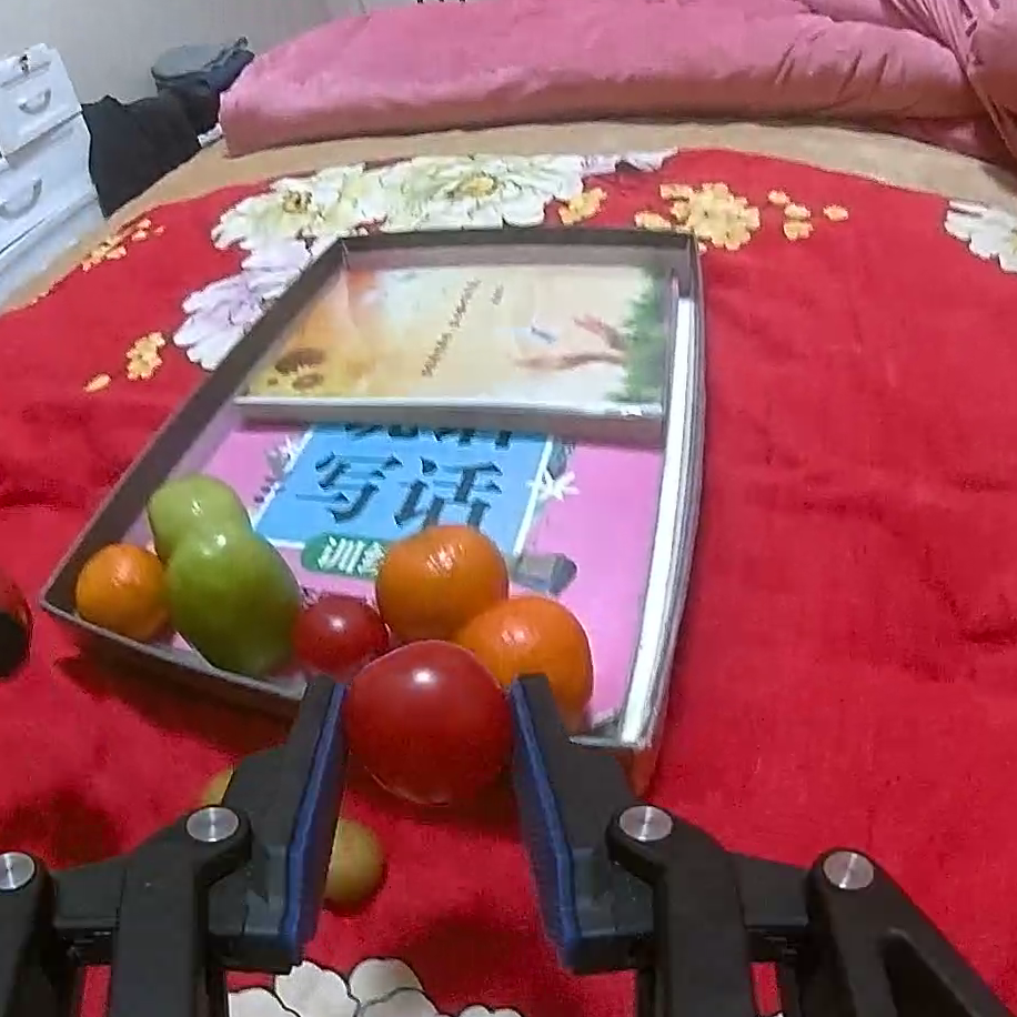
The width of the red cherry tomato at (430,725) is 29mm.
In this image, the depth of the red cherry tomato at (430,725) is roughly 105mm.
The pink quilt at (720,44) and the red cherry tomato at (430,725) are 738mm apart.
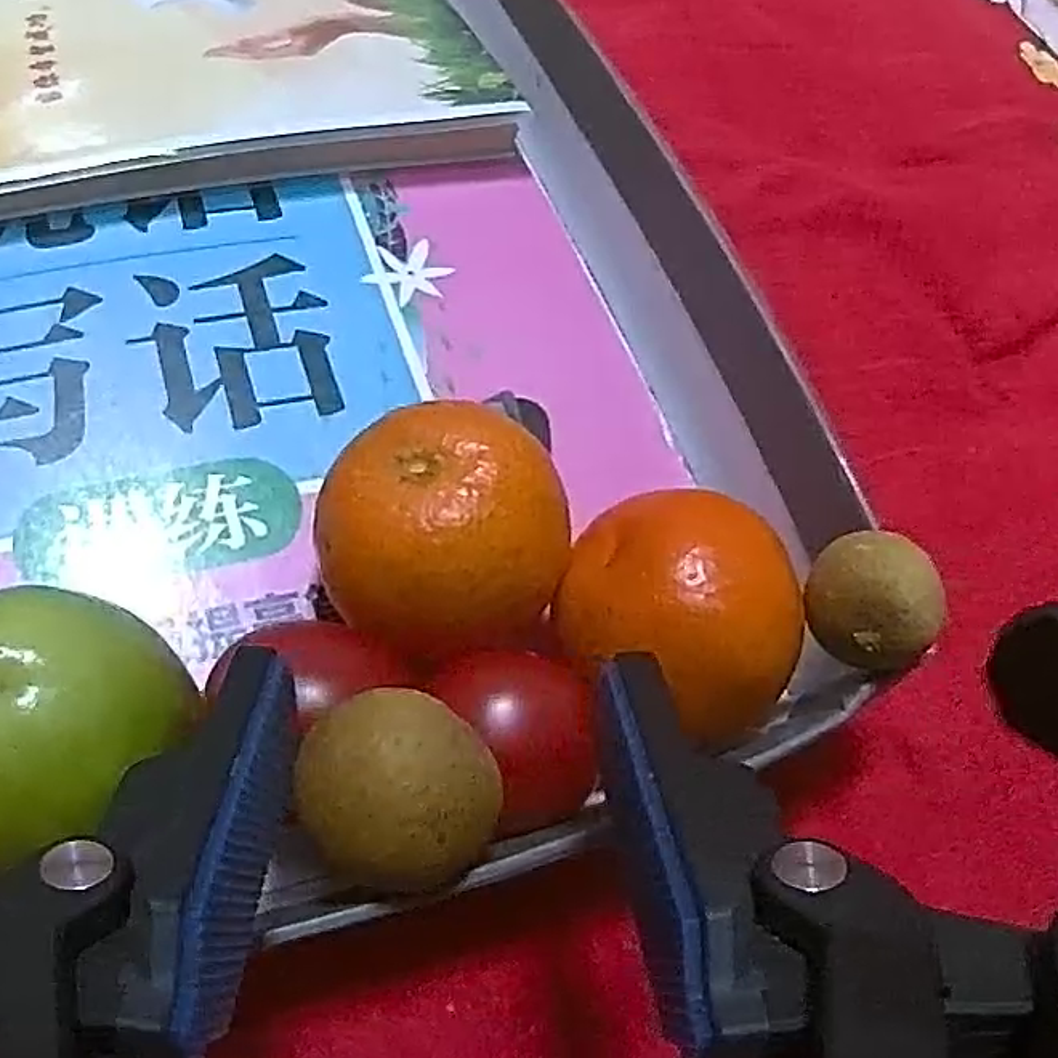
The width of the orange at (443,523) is 39mm.
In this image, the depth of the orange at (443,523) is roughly 145mm.
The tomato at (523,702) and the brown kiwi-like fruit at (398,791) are 29mm apart.
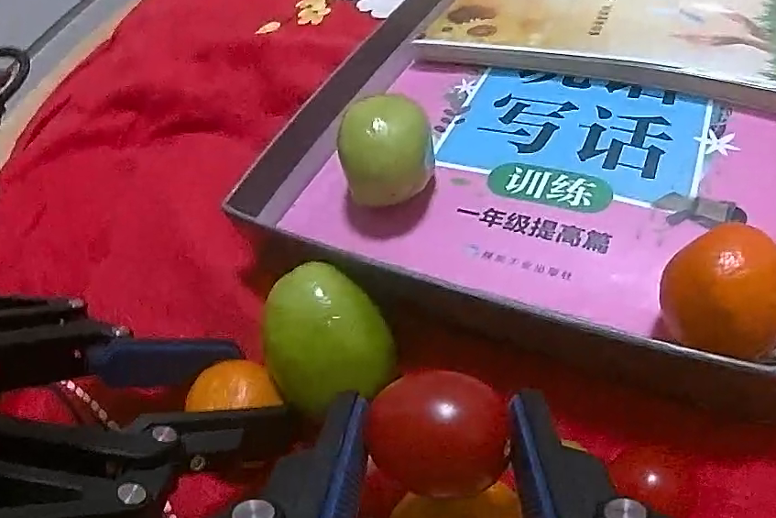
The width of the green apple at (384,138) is 37mm.
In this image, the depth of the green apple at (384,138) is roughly 207mm.
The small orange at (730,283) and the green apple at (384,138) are 132mm apart.
